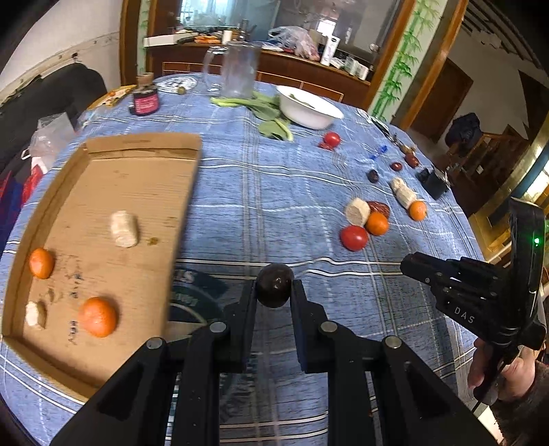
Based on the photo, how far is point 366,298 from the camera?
20.7 cm

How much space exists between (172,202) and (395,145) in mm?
593

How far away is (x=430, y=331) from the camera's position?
0.193 metres

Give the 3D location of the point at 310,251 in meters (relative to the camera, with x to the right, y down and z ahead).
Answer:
(0.040, 0.023, 0.224)

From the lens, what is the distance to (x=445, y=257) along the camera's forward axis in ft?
0.923

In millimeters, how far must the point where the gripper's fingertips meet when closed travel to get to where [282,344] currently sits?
70

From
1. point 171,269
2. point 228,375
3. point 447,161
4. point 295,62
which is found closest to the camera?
point 228,375

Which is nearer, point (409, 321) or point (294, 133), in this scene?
point (409, 321)

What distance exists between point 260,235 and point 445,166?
3640 millimetres

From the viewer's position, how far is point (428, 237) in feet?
0.976

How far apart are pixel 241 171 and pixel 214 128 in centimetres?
12.5

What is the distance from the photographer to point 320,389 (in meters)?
0.142

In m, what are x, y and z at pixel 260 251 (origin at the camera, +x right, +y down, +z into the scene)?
(-0.013, 0.020, 0.212)

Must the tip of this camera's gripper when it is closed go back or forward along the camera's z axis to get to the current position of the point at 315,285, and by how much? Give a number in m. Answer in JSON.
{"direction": "forward", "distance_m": 0.072}

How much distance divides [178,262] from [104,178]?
0.179 meters

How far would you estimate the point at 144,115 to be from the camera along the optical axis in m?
0.324

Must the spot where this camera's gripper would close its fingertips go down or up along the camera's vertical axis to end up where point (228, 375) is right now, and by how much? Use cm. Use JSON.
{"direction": "down", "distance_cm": 7.9}

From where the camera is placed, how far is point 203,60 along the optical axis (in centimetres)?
73.4

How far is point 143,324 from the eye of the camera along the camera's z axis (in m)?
0.141

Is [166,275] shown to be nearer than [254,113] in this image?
Yes

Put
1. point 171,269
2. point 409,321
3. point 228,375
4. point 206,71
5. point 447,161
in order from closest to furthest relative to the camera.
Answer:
point 228,375 → point 171,269 → point 409,321 → point 206,71 → point 447,161

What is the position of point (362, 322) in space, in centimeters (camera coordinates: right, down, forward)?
(9.1, 9.4, 19.0)

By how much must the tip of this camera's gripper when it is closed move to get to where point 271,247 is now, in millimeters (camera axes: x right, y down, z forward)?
(-2, -17, 86)

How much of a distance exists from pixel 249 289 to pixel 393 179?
35.7cm

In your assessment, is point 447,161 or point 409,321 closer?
point 409,321

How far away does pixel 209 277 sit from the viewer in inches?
7.23

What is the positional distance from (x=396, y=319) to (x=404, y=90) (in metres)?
1.211
